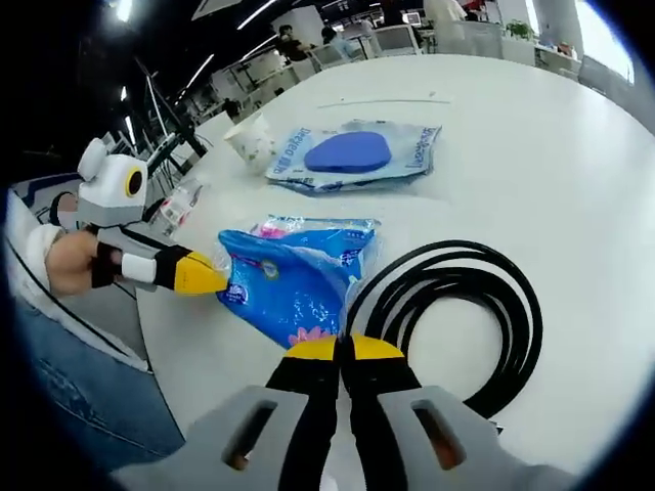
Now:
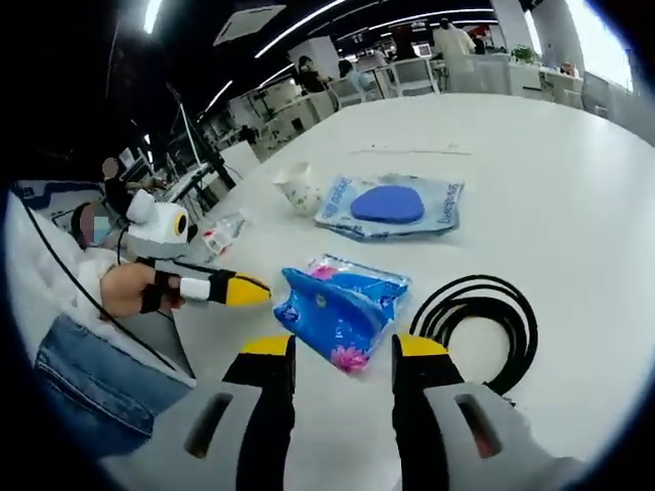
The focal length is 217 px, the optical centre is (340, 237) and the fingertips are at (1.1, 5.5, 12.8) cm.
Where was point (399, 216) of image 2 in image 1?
[360, 164]
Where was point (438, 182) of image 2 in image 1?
[410, 126]
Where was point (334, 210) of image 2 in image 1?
[287, 163]
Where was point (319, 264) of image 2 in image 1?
[265, 226]
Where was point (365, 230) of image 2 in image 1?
[317, 182]
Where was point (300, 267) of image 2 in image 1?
[242, 228]
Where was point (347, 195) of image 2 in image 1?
[303, 146]
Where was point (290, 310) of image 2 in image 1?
[233, 289]
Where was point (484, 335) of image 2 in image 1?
[465, 319]
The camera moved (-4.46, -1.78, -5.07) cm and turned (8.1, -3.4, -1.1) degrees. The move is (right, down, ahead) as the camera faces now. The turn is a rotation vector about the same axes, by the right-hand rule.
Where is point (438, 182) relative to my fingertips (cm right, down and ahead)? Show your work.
Match in image 1: (410, 126)
Lens distortion: too large to triangulate
Depth ~ 28.7 cm
Right of the camera ~ 14.4 cm
Down from the camera ~ -8.1 cm
From the fingertips = (right, down, depth) - fingertips = (14.4, -8.1, 28.7) - (1.1, 5.5, 12.8) = (13.3, -13.6, 15.9) cm
Between the fingers? no
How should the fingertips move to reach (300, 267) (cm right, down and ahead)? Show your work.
Match in image 1: (242, 228)
Lens distortion: too large to triangulate
Depth ~ 29.4 cm
Right of the camera = (x - centre x) * depth / focal length = (300 - 340) * 29.4 / 217 = -5.4 cm
Down from the camera = (y - centre y) * depth / focal length = (267 - 237) * 29.4 / 217 = 4.1 cm
From the fingertips = (right, down, depth) - fingertips = (-5.4, 4.1, 29.4) - (1.1, 5.5, 12.8) = (-6.5, -1.4, 16.6) cm
Between the fingers? no
